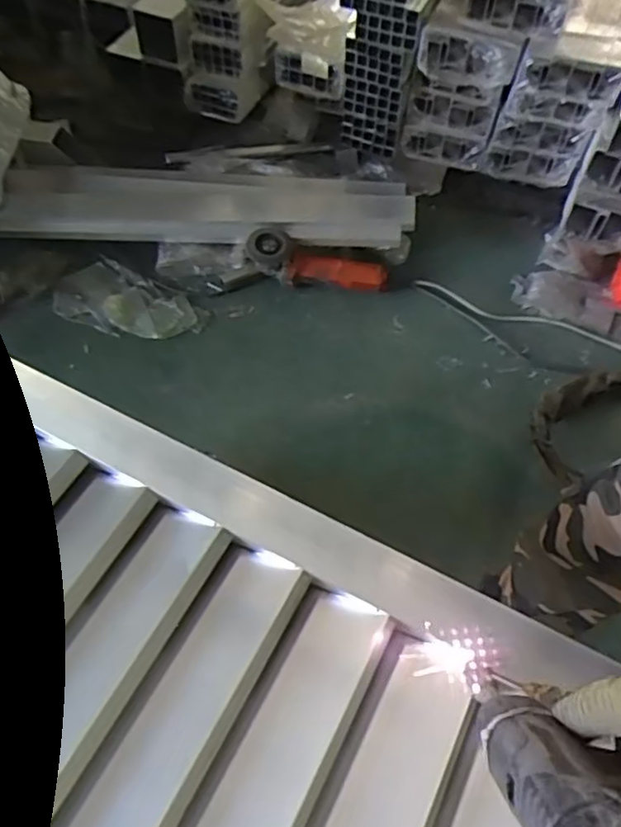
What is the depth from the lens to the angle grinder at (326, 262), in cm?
131.5
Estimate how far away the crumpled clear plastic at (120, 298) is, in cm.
131.8
